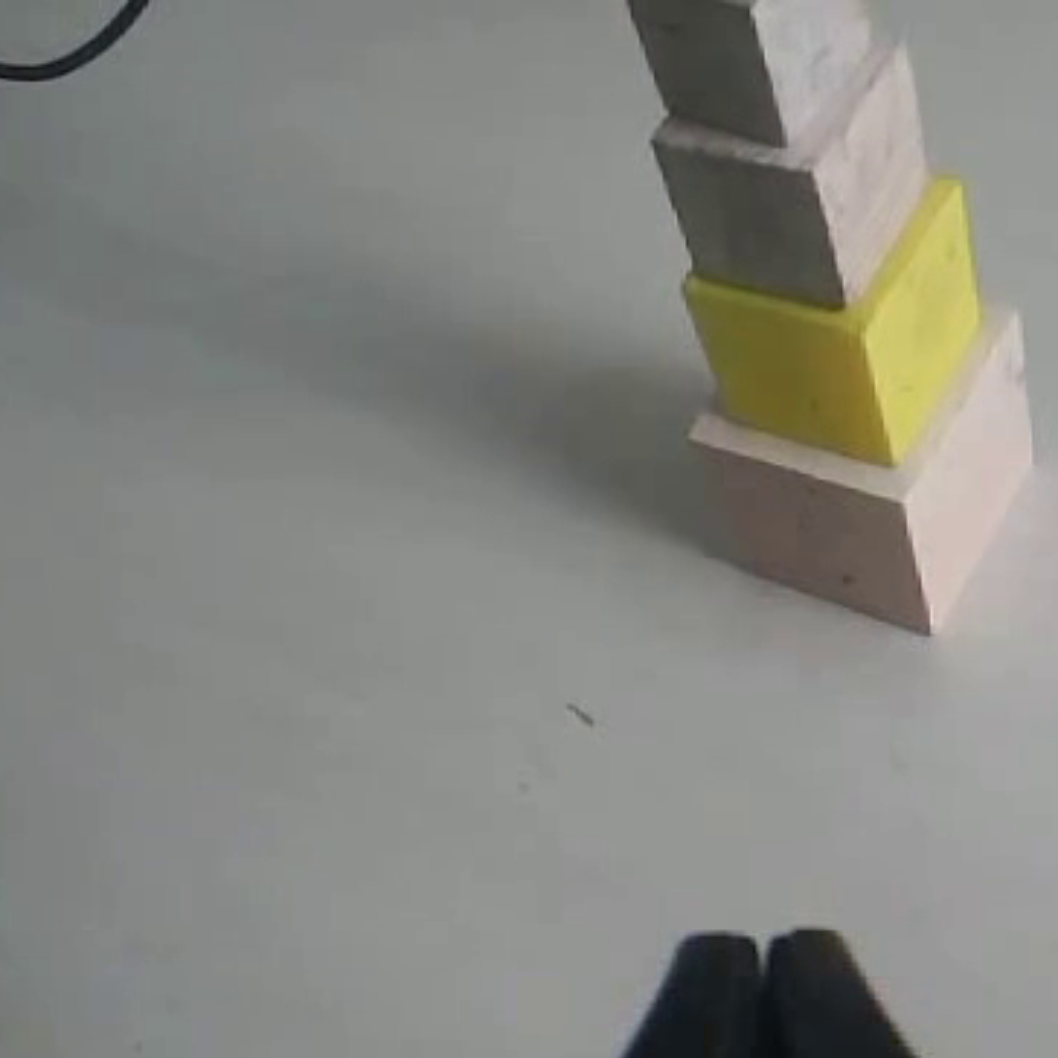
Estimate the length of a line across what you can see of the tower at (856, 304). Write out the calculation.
Real size ~ 8.6 cm
Edge pixels: (697, 328), (979, 287)
Size in the image = sqrt((979 - 697)**2 + (328 - 287)**2) = 285 px
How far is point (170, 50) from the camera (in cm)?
78.9
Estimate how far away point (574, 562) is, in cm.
54.3
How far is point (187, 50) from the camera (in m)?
0.785
